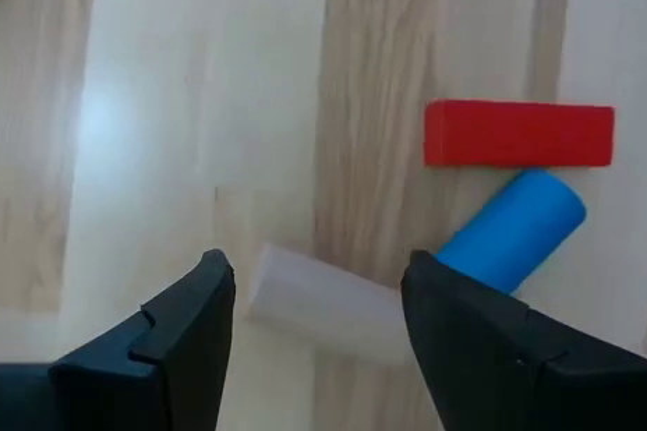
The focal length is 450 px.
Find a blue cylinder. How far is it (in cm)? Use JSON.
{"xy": [516, 232], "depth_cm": 16.7}
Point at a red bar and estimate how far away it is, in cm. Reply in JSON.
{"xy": [518, 134], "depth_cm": 17.6}
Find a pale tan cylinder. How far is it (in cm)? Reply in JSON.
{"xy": [320, 307], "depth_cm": 17.3}
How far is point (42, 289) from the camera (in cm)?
16.7
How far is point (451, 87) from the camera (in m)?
0.19
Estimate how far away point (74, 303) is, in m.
0.17
